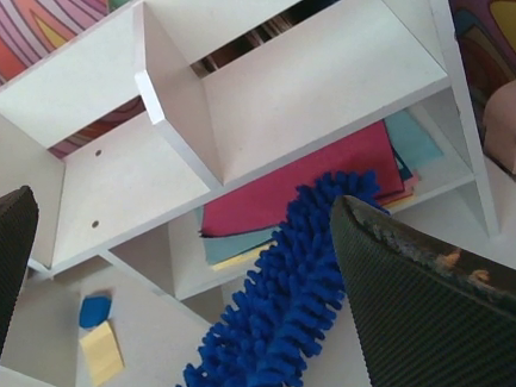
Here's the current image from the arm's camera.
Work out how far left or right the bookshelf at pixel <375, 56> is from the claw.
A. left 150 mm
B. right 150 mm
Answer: B. right 150 mm
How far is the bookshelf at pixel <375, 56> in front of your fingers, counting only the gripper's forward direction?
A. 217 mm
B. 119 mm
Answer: A. 217 mm
